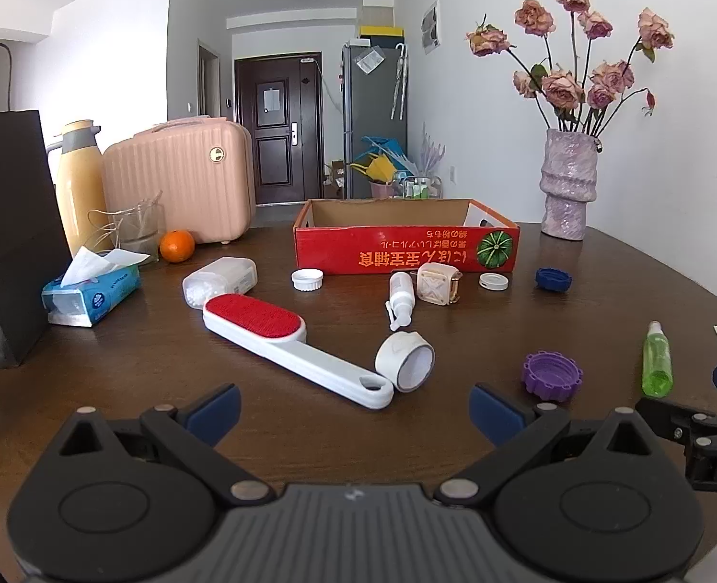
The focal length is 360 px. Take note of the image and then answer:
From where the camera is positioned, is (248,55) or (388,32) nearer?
(388,32)

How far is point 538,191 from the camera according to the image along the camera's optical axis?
44.47 inches

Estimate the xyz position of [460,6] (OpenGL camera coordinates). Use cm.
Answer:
(55.8, 155.9, -144.0)

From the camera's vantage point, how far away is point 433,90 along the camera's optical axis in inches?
84.36

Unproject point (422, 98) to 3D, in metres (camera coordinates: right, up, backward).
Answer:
(0.485, 1.461, -2.411)

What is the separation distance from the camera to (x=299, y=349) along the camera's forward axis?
302mm

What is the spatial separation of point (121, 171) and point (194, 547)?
0.709 metres

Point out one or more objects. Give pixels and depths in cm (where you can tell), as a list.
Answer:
- black paper bag (14, 237)
- blue cap (553, 279): 44.3 cm
- small white bottle (400, 297): 38.5 cm
- red cardboard box (407, 254): 49.3 cm
- yellow flask (78, 184): 54.7 cm
- pink case (181, 180): 57.8 cm

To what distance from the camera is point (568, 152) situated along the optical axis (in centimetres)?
61.7

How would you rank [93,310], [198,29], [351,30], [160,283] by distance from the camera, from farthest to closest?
[351,30] → [198,29] → [160,283] → [93,310]

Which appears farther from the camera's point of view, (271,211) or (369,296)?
(271,211)

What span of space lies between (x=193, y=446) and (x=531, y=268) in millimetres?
560

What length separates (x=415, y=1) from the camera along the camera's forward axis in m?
2.167

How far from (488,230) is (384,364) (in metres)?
0.302

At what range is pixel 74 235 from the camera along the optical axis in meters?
0.577

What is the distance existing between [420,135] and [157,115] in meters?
2.085

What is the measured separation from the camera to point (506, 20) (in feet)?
3.510

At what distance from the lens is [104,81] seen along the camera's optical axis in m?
2.014
